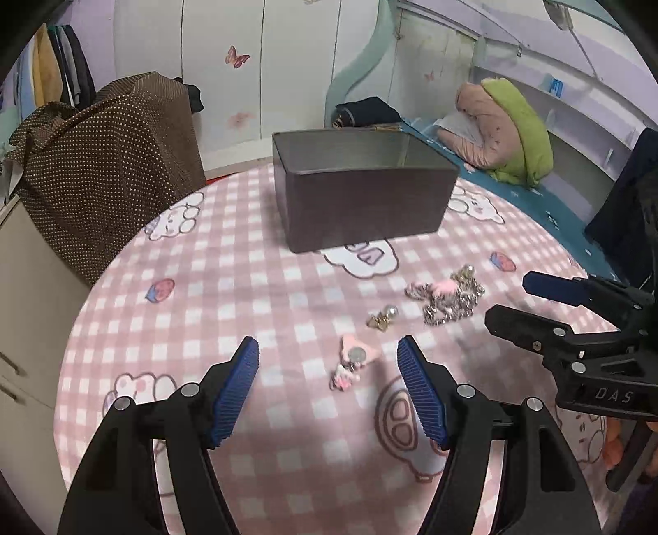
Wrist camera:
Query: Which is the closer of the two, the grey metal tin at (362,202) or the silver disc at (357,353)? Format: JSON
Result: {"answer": "silver disc"}
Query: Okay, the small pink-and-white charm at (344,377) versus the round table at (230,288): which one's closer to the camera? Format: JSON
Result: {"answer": "small pink-and-white charm"}
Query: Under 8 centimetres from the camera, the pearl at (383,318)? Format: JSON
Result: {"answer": false}
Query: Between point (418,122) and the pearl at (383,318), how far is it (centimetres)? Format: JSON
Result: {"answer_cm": 171.8}
